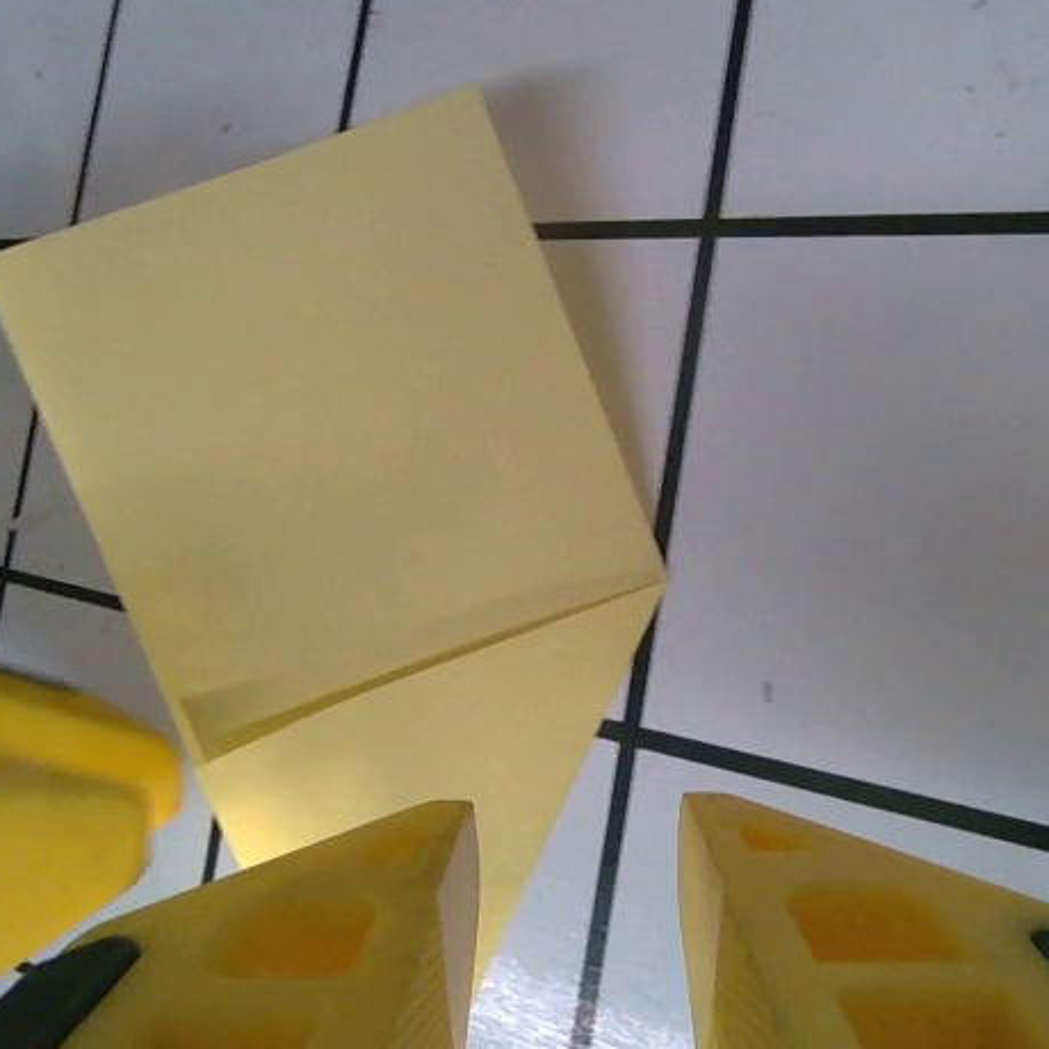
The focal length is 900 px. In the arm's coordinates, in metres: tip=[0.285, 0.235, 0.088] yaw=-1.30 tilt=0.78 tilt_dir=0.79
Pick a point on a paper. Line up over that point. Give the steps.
Paper: pixel (311, 381)
Where the gripper would land: (763, 775)
Offset right in the picture ≈ -0.071 m
Offset up in the picture ≈ 0.074 m
Picture right, in the arm's axes = (cos(yaw), sin(yaw)) = (cos(-1.30), sin(-1.30)) = (0.267, -0.964)
Picture up, in the arm's axes = (-sin(yaw), cos(yaw)) = (0.964, 0.267)
Move = offset right × picture right + offset up × picture up = -0.071 × (0.267, -0.964) + 0.074 × (0.964, 0.267) = (0.052, 0.088) m
Target = tip + move = (0.285, 0.235) + (0.052, 0.088) = (0.337, 0.323) m
Length of the move = √(0.052² + 0.088²) = 0.102 m
Lined up already (within 0.02 m)? 0.102 ≥ 0.02, so no
